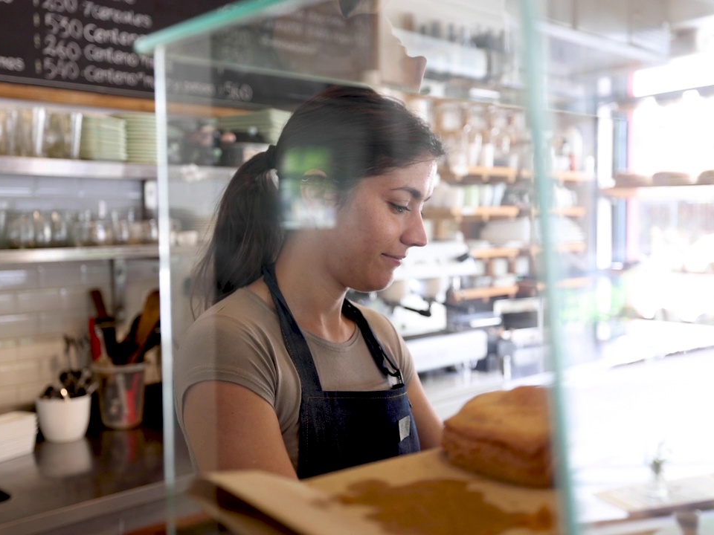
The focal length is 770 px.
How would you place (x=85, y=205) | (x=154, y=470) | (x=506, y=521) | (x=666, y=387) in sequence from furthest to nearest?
(x=85, y=205)
(x=154, y=470)
(x=666, y=387)
(x=506, y=521)

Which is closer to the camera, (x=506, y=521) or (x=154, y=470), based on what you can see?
(x=506, y=521)

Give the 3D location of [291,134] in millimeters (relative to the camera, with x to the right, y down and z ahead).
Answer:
(-55, -112, 647)

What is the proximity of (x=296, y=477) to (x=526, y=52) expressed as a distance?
355mm

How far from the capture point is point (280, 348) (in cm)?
70

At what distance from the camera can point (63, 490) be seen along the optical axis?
7.07 feet

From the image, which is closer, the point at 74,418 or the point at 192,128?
the point at 192,128

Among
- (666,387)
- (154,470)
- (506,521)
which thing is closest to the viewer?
(506,521)

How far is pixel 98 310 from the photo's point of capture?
2.96 metres

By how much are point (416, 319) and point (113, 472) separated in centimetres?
179

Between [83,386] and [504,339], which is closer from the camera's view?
[504,339]

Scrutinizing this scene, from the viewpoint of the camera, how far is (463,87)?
0.77 metres

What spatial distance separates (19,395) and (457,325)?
2560 millimetres

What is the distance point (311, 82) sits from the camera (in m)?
0.73

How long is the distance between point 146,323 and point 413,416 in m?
2.33

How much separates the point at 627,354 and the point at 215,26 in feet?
1.36

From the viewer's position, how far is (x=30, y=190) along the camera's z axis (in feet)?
9.30

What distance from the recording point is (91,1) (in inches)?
118

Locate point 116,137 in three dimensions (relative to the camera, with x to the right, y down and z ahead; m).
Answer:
(-0.84, -0.45, 2.68)

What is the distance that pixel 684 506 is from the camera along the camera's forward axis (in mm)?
556

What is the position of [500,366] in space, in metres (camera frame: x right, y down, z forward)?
(0.11, 0.08, 0.60)

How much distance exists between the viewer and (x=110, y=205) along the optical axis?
3042 mm

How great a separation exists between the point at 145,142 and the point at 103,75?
487mm
